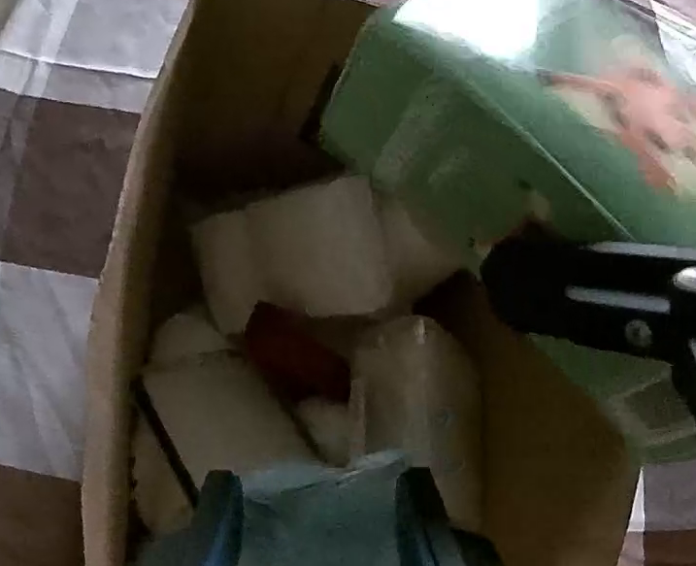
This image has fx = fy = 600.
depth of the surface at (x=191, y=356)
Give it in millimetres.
256mm

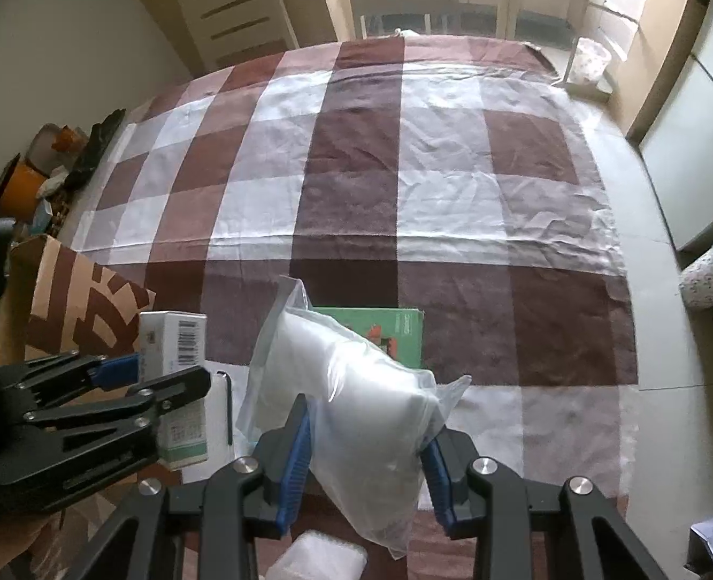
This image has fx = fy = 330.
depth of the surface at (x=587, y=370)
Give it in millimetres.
229mm

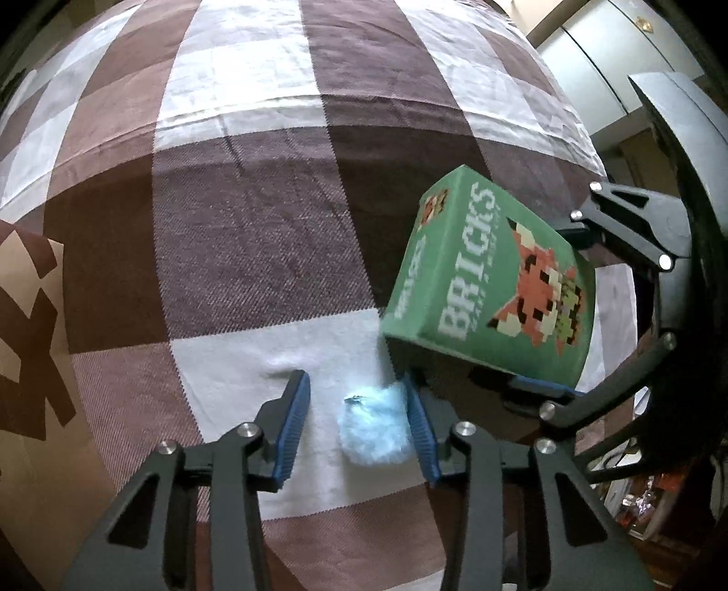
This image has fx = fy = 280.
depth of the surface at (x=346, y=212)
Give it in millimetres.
136mm

